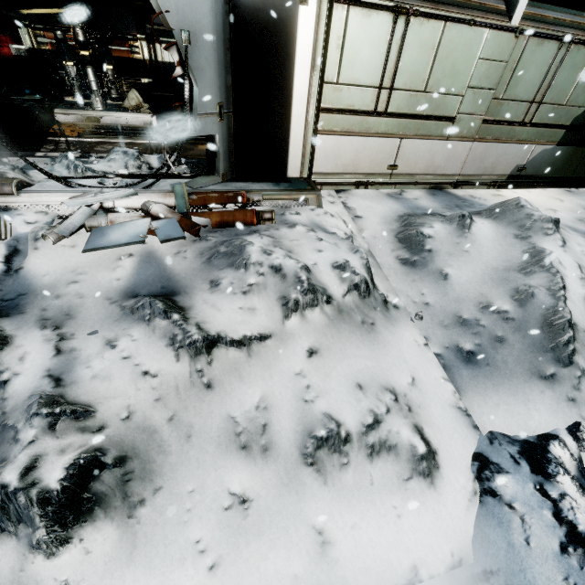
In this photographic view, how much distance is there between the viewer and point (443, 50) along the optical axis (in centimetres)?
513

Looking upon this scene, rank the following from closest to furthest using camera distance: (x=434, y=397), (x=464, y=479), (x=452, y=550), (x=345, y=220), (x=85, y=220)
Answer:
(x=452, y=550), (x=464, y=479), (x=434, y=397), (x=85, y=220), (x=345, y=220)

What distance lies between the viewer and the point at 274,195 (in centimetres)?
529

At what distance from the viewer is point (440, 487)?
2672 mm

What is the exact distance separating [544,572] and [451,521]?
67 centimetres

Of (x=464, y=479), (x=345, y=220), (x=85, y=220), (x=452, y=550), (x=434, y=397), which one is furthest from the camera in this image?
(x=345, y=220)

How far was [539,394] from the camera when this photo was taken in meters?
3.42

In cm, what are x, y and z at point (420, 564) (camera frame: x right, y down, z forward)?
(104, 221, 238)

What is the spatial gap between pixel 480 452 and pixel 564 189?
8531 mm

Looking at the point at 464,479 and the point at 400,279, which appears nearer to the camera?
the point at 464,479

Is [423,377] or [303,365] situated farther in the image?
[423,377]

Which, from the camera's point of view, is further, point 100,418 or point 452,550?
point 452,550

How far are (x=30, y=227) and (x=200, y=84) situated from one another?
3.16 metres

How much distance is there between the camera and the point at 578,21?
5.89 metres

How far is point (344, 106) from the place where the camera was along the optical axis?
528 cm

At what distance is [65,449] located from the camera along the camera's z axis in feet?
6.54

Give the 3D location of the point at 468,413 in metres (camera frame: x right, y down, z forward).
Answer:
(1.98, 1.36, 3.29)

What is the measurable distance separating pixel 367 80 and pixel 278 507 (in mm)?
6273

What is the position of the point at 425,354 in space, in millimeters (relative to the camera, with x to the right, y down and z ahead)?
(1698, 788, 3734)

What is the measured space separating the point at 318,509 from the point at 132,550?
1.41m

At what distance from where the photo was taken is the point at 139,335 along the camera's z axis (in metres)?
2.69

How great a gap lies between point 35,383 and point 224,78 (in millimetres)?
4725

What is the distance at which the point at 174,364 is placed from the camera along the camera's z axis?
265 centimetres
